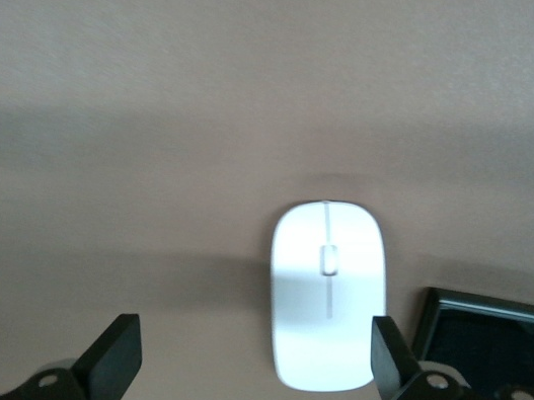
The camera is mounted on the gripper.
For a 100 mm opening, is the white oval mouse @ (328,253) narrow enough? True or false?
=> true
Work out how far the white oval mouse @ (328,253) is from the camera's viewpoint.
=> About 19.5 cm from the camera.
